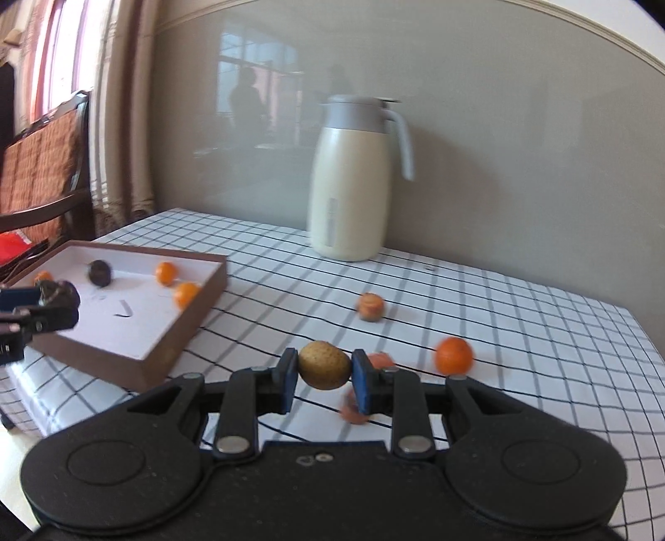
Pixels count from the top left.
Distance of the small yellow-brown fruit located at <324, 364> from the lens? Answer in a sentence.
The distance between the lens and the small yellow-brown fruit located at <324, 364> is 134 mm.

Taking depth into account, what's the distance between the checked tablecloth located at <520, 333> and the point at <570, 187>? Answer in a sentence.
From the checked tablecloth located at <520, 333> to the point at <570, 187> it is 320 mm.

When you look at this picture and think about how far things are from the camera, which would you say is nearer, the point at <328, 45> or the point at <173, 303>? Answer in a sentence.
Looking at the point at <328, 45> and the point at <173, 303>, what sits nearer the lens is the point at <173, 303>.

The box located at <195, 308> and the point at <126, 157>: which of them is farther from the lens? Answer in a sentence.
Measured from the camera, the farther of the box located at <195, 308> and the point at <126, 157> is the point at <126, 157>.

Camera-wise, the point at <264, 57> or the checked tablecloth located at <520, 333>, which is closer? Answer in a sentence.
Looking at the point at <264, 57> and the checked tablecloth located at <520, 333>, what sits nearer the lens is the checked tablecloth located at <520, 333>.

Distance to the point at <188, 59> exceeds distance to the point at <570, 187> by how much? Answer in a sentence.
Relative to the camera, the point at <188, 59> is deeper than the point at <570, 187> by 162 mm.

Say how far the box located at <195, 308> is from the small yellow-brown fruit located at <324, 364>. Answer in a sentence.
The distance of the box located at <195, 308> from the small yellow-brown fruit located at <324, 364> is about 234 mm.

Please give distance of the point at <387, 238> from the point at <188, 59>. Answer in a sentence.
The vector from the point at <387, 238> to the point at <188, 59> has a length of 689 mm.

